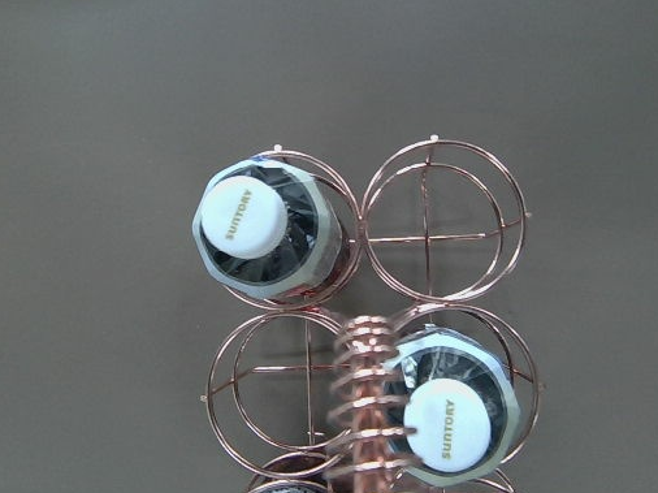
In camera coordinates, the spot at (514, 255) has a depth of 431mm.
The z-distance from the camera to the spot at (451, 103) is 430mm.
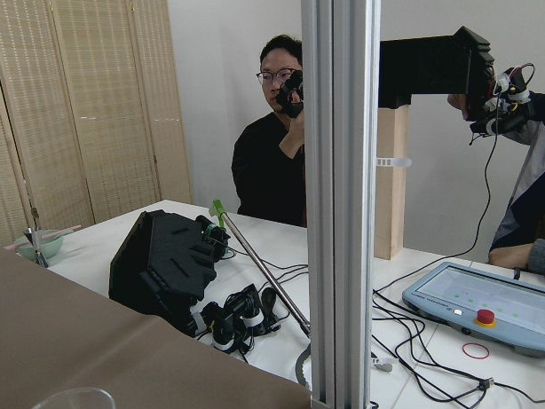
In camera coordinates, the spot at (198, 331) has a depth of 831mm.
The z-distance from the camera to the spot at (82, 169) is 2054mm.
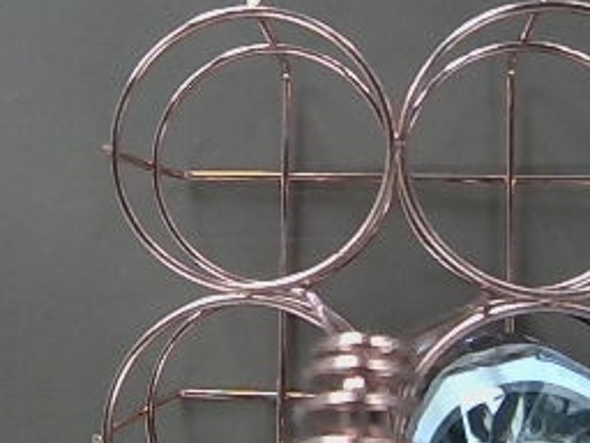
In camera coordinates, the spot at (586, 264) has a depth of 423mm.
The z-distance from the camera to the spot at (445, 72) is 428mm.
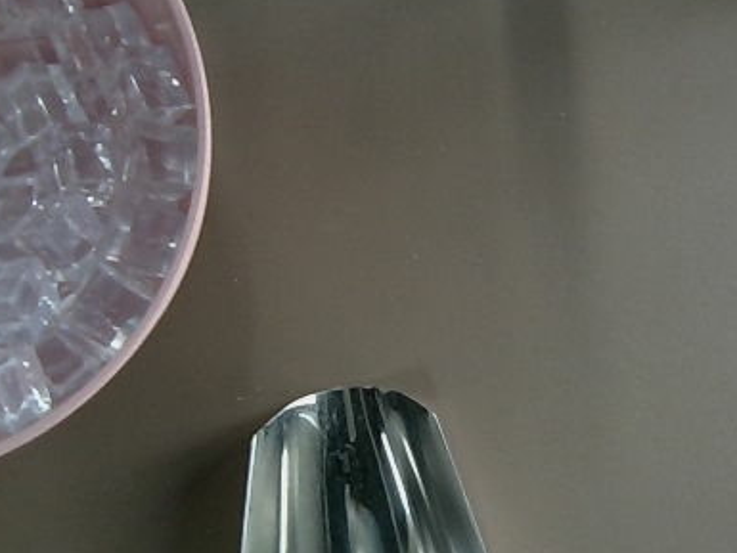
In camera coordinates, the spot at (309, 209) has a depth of 359mm.
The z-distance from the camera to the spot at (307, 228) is 358mm.
